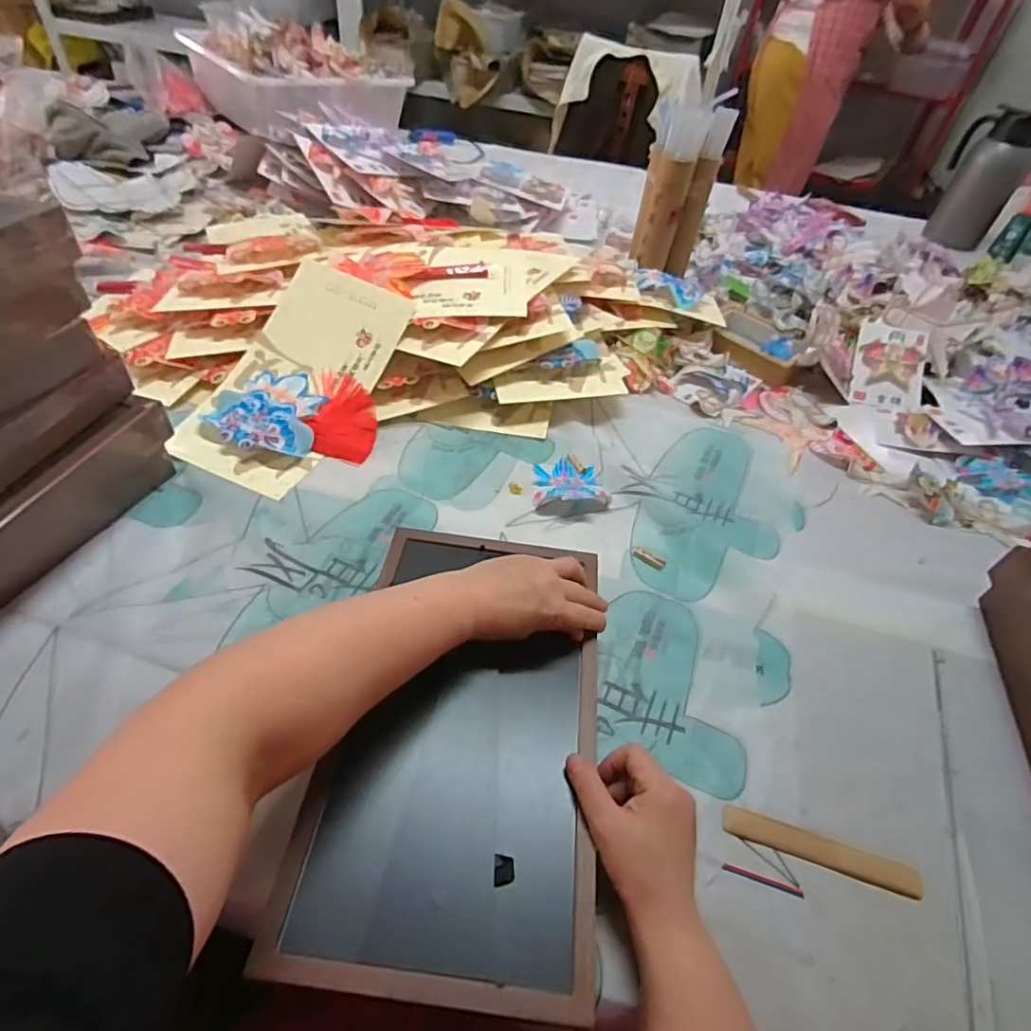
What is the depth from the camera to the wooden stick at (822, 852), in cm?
43.1
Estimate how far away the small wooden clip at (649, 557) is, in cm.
61.8
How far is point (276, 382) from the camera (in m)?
0.695
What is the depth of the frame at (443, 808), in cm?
44.4
